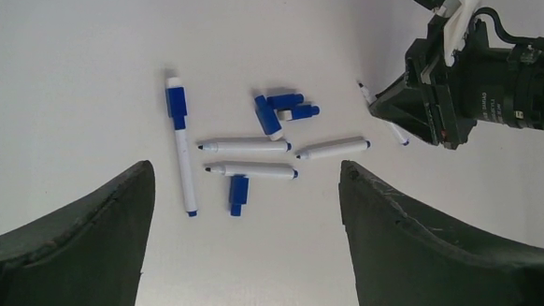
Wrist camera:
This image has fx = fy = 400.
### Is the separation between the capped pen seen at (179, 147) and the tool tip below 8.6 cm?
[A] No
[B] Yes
[A] No

